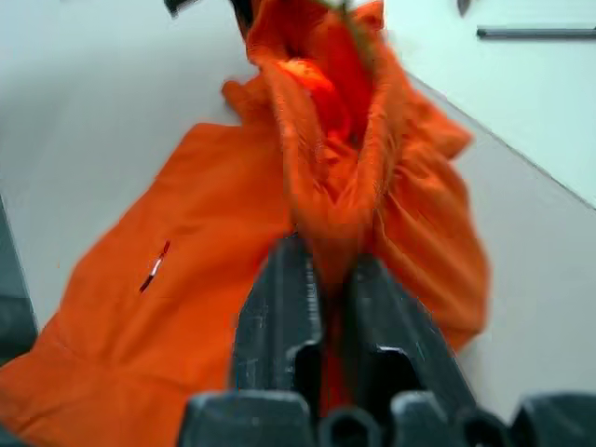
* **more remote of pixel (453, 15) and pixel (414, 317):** Pixel (453, 15)
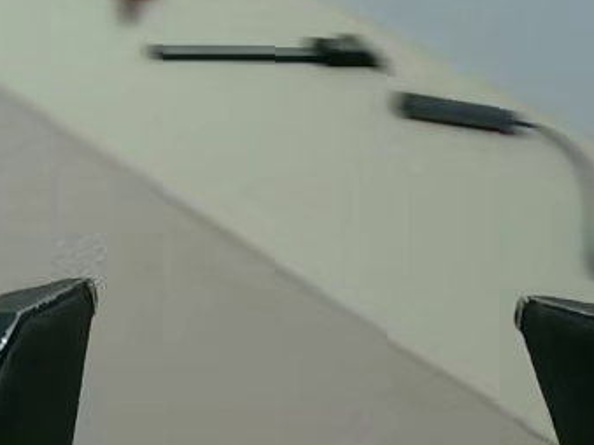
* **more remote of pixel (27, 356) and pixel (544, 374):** Pixel (544, 374)
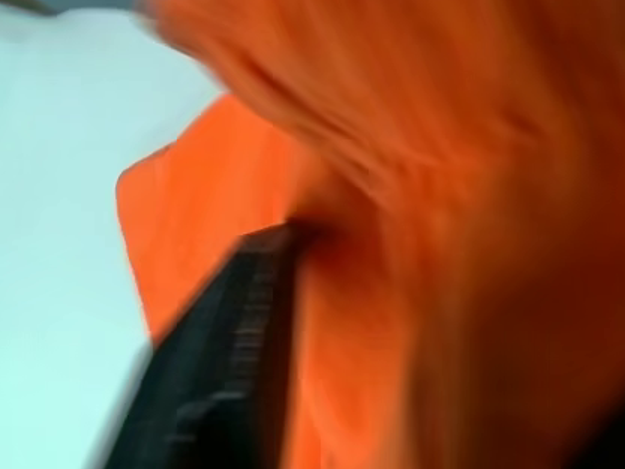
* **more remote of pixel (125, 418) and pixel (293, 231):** Pixel (293, 231)
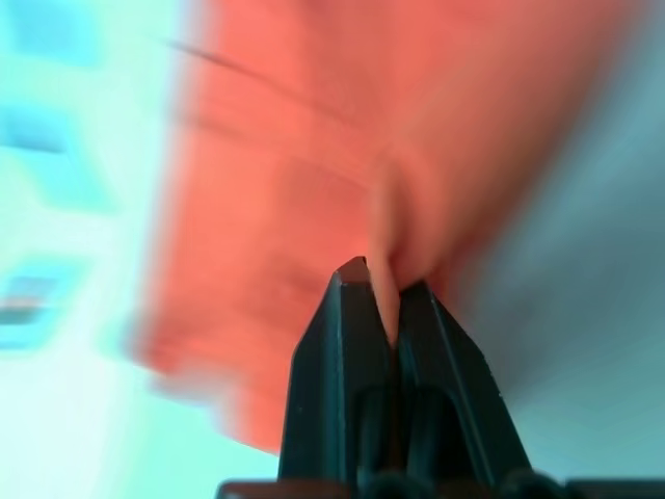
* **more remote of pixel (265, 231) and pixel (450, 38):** Pixel (265, 231)
